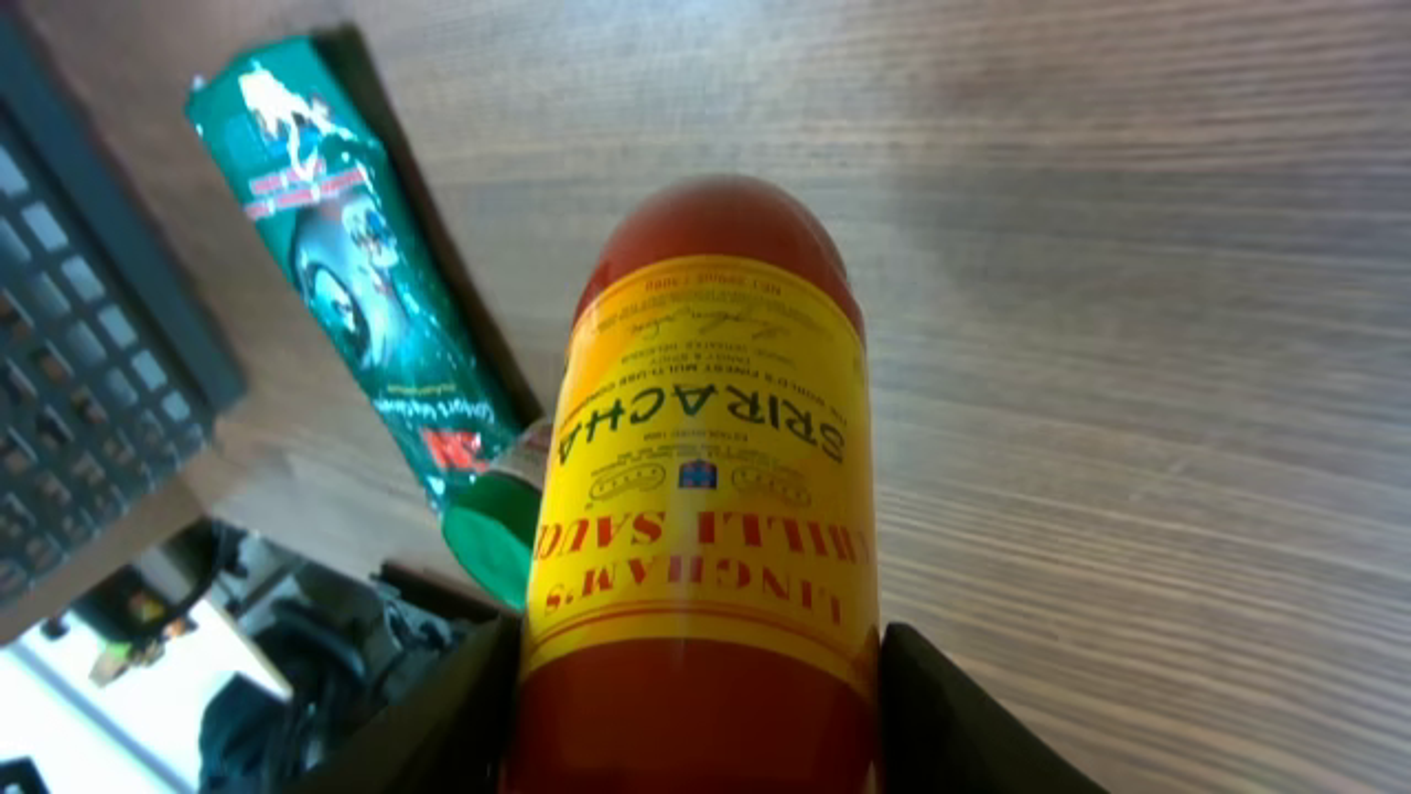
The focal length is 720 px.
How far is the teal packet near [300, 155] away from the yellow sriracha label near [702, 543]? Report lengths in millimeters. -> 322mm
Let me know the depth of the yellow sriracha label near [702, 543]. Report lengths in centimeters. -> 8.3cm
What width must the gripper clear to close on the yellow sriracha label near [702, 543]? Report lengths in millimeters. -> 45mm
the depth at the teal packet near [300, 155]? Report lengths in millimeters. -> 319mm
